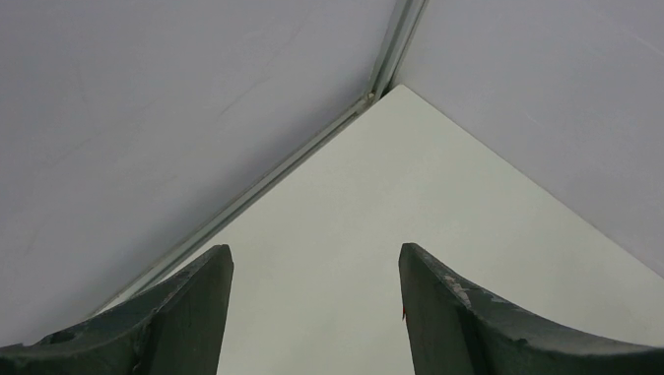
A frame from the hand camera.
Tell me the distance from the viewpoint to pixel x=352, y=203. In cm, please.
55.8 centimetres.

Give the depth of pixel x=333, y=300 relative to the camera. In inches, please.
19.1 inches.

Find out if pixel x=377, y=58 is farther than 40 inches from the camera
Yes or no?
No.

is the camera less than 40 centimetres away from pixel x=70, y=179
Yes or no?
Yes.

